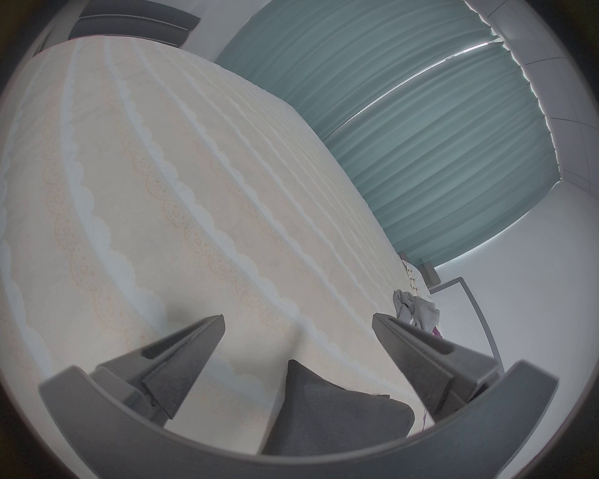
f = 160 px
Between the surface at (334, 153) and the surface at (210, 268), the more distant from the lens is the surface at (334, 153).
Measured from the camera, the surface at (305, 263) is 0.20 m away.
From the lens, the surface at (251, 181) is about 0.20 m away.
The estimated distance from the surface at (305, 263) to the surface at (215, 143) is 0.19 m.
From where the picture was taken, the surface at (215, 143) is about 0.18 m away.
